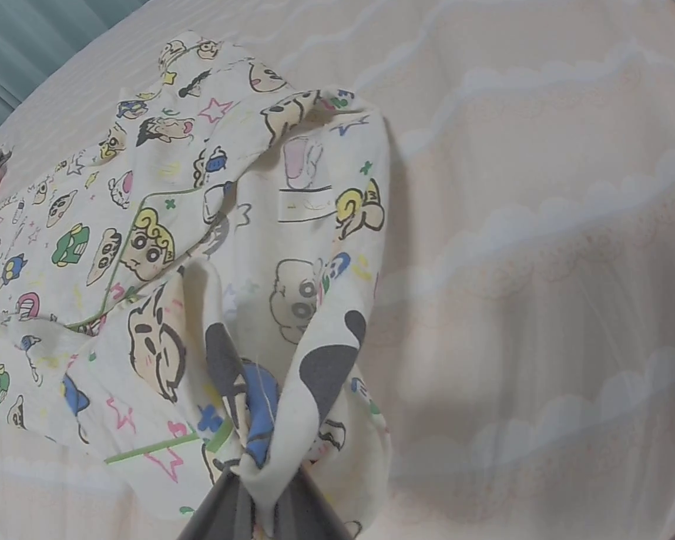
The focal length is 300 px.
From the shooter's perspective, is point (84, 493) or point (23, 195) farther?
point (23, 195)

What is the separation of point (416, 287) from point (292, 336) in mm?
57

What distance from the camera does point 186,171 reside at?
0.674 ft

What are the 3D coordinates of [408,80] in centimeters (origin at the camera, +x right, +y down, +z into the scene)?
(5.0, -11.9, 18.3)

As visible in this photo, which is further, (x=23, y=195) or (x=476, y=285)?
(x=23, y=195)

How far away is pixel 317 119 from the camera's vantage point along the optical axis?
0.18 m

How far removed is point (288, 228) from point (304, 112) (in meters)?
0.07

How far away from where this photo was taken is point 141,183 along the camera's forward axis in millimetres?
198

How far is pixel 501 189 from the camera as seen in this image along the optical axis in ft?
0.43

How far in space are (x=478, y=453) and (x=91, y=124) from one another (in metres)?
0.54

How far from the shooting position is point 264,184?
0.17m

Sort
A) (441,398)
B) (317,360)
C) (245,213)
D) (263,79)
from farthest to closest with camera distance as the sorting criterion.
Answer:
(263,79), (245,213), (441,398), (317,360)

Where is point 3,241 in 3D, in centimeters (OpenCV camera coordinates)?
(-44.5, -5.5, 25.4)

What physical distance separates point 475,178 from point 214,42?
373 mm

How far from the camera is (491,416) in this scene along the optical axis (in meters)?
0.10

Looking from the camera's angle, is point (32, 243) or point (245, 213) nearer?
point (245, 213)

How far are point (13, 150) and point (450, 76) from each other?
897 mm

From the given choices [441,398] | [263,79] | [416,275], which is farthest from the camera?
[263,79]

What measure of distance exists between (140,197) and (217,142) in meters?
0.07

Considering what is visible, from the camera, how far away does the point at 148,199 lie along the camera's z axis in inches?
6.84

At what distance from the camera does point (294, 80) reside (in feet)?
0.75

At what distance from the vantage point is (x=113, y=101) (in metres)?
0.34

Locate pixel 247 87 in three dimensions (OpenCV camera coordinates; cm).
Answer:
(-6.1, -14.0, 20.7)
